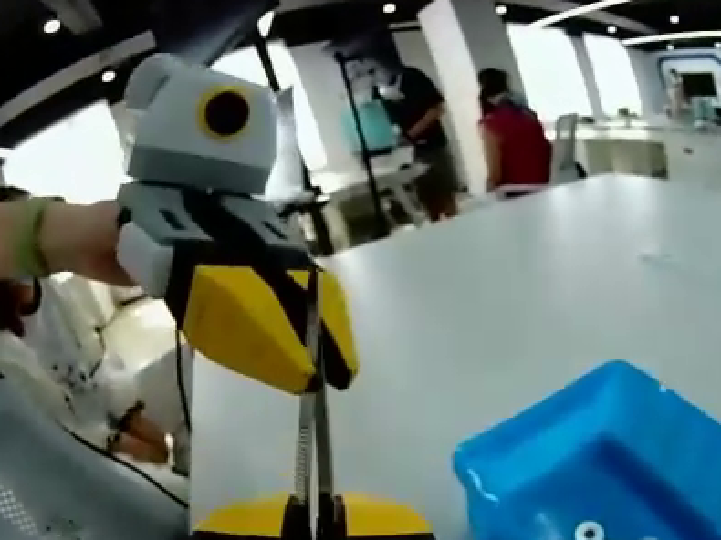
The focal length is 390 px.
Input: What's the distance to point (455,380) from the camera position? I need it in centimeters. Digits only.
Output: 29.8
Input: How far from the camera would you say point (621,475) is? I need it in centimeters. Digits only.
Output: 16.0
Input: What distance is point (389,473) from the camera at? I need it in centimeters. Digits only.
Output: 22.1
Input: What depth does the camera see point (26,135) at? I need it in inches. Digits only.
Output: 114.5
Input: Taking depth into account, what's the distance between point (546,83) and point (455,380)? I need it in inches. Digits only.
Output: 186.7
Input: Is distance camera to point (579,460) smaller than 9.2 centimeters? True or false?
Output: False.
